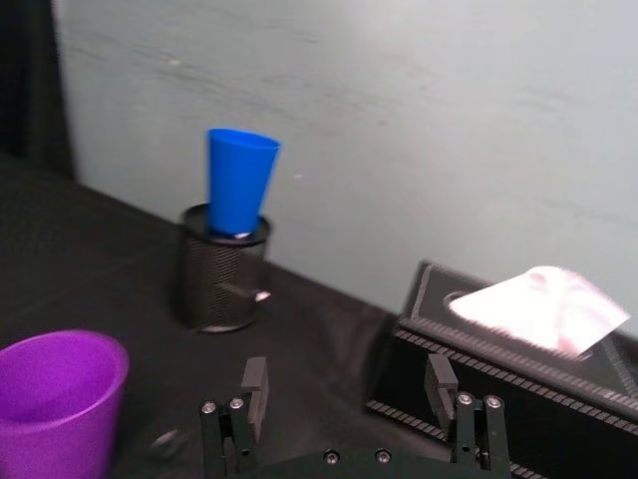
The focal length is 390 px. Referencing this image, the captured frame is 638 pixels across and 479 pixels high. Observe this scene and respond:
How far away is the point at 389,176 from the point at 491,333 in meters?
0.43

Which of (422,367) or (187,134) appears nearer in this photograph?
(422,367)

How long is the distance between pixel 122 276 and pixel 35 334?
0.349 ft

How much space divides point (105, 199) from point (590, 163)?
0.71m

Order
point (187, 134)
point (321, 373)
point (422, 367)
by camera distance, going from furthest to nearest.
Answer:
1. point (187, 134)
2. point (321, 373)
3. point (422, 367)

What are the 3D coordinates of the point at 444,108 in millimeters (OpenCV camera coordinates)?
(198, -208, 617)

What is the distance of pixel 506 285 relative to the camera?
314 millimetres

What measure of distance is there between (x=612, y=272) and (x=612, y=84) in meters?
0.28

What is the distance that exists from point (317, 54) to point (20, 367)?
623mm

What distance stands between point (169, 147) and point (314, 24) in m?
0.41

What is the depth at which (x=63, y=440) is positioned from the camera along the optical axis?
0.571 feet

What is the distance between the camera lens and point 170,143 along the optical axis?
0.85 m

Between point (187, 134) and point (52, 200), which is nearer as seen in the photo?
point (52, 200)

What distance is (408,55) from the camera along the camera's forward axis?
2.014 feet

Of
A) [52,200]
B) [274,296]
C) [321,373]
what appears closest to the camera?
[321,373]

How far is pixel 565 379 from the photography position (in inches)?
10.36

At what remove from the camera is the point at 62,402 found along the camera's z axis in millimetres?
230

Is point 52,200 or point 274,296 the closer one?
point 274,296

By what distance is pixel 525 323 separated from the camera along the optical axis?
0.31m

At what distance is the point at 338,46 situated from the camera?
65.2 cm

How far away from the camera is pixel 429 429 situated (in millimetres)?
307

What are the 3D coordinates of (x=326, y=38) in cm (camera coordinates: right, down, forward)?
(1.4, -33.9, 65.6)

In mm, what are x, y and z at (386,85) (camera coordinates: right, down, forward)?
(111, -254, 641)
